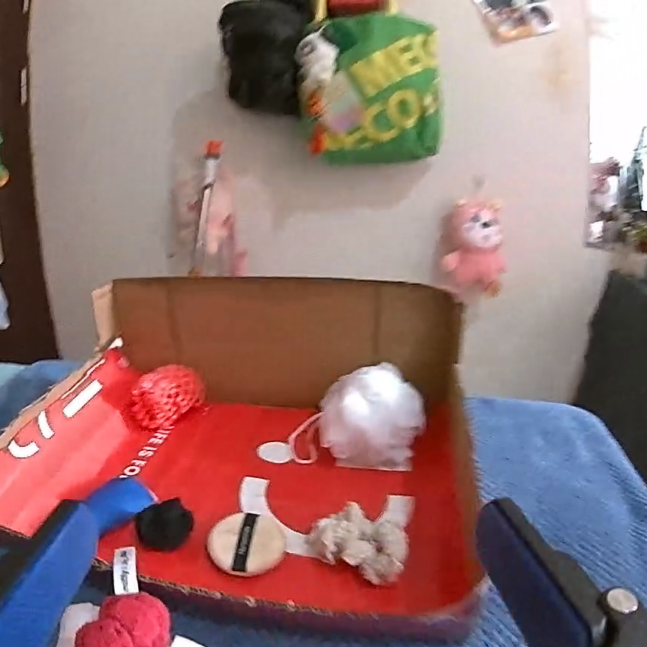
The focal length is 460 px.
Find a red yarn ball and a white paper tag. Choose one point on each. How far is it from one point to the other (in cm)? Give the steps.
Red yarn ball: pixel (164, 394), depth ≈ 43.7 cm
White paper tag: pixel (127, 557), depth ≈ 24.4 cm
Difference in the image plane ≈ 9.0 cm
Depth difference = 43.7 - 24.4 = 19.3 cm
Distance = √(difference in the image plane² + depth difference²) = √(9.0² + 19.3²) = 21.3 cm
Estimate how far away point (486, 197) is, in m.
1.066
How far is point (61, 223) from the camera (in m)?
1.376
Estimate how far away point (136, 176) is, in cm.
125.1
